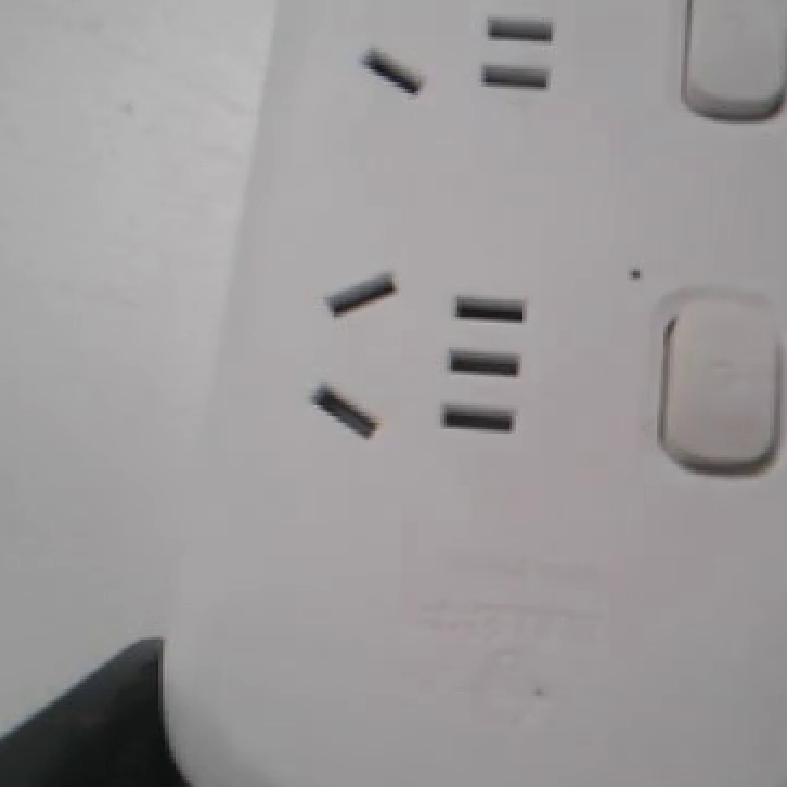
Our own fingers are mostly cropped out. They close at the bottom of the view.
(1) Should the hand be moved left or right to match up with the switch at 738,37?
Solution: right
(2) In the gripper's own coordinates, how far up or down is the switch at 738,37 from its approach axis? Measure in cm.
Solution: up 7.5 cm
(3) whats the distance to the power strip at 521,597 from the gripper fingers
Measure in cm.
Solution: approximately 2.4 cm
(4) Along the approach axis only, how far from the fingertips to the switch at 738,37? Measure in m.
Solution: approximately 0.038 m
